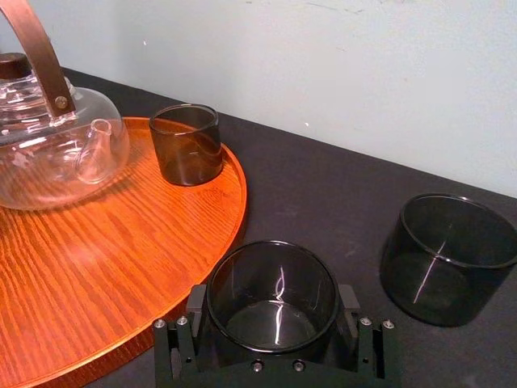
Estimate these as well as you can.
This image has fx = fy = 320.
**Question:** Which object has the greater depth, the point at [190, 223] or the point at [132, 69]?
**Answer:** The point at [132, 69].

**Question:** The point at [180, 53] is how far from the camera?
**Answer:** 18.6 inches.

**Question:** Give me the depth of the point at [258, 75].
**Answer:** 16.4 inches.

